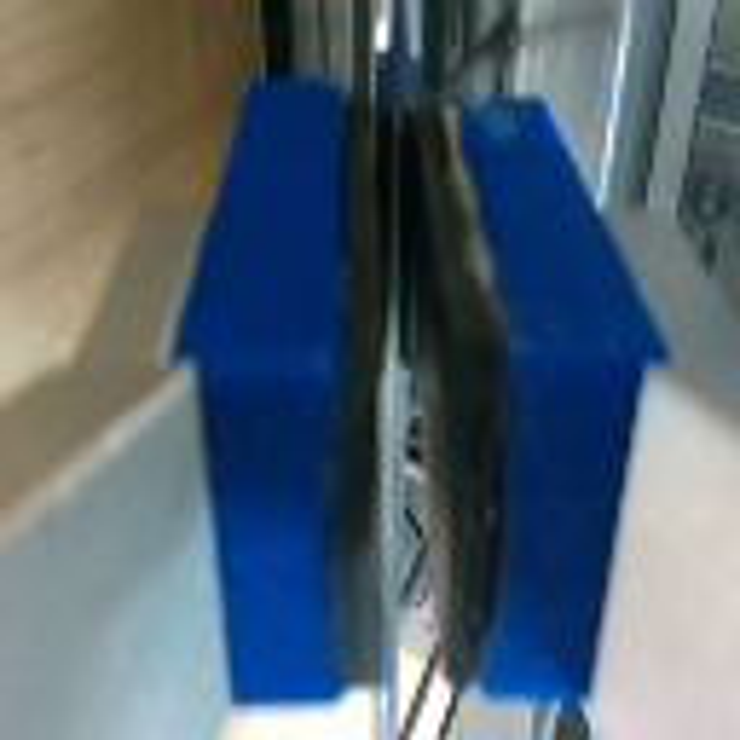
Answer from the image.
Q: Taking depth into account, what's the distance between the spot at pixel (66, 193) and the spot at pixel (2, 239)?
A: 1.7 centimetres
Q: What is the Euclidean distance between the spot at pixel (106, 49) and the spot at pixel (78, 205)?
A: 3.0 centimetres
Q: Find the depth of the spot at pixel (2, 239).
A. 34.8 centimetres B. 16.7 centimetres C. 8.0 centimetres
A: B
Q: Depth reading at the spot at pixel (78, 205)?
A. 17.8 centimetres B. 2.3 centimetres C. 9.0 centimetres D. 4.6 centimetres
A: A
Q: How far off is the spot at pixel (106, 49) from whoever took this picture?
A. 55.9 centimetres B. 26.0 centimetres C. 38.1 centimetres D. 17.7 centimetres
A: D
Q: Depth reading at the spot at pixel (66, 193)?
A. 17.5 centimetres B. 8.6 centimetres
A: A
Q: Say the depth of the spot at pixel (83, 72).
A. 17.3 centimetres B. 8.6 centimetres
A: A
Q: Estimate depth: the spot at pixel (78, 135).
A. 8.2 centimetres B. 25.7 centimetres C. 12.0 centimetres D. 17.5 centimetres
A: D
